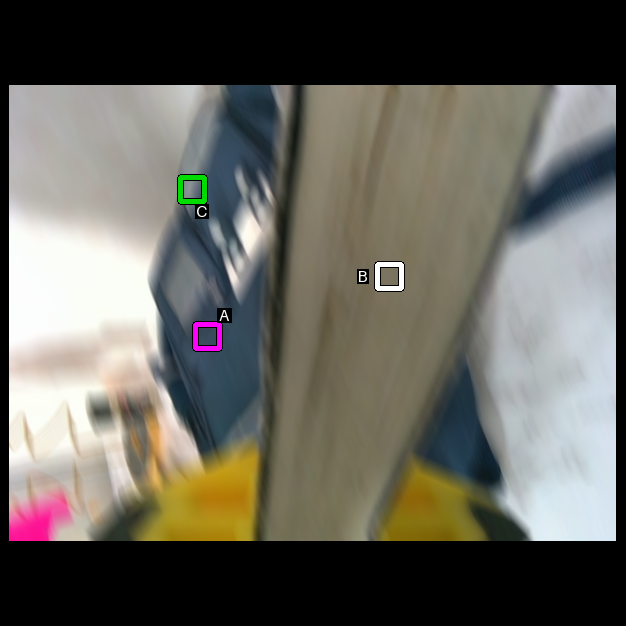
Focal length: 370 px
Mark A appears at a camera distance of 39.5 centimetres.
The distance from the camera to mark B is 5.3 centimetres.
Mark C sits 41.9 centimetres from the camera.
